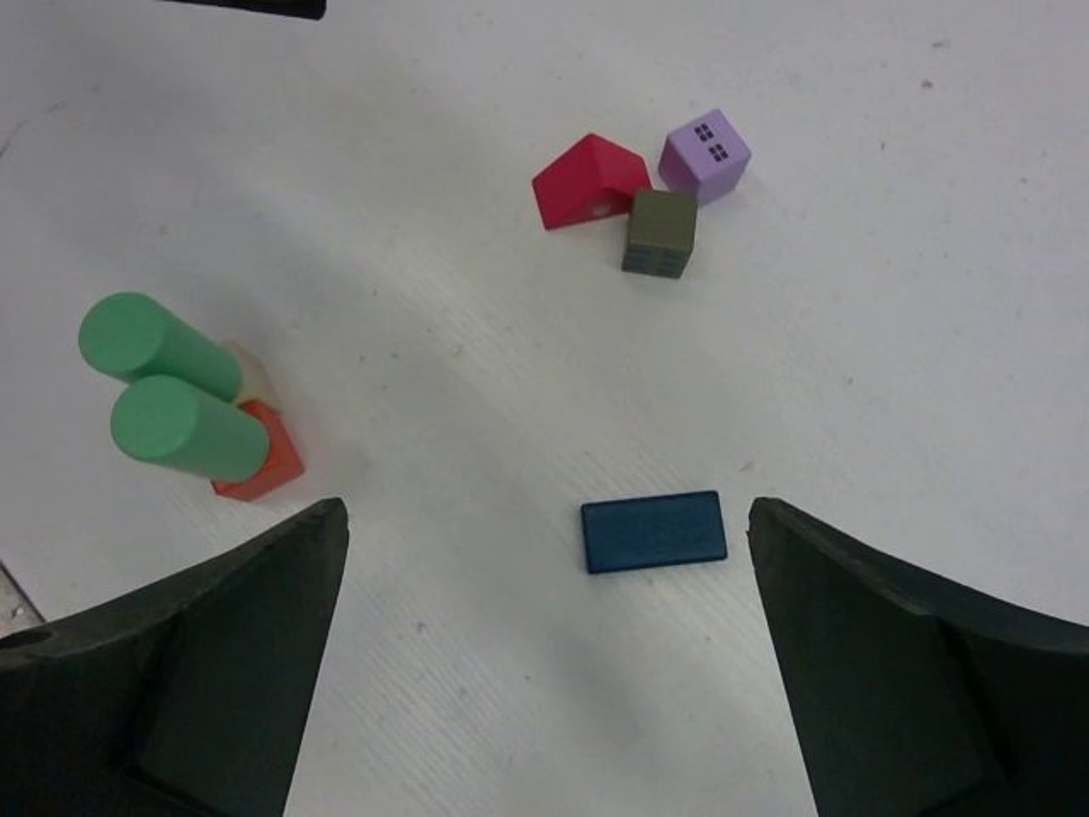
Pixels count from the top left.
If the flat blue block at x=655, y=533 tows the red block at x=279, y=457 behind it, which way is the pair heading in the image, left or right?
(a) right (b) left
a
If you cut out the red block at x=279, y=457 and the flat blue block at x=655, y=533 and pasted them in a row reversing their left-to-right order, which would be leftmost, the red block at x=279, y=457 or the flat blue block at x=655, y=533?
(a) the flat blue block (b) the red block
a
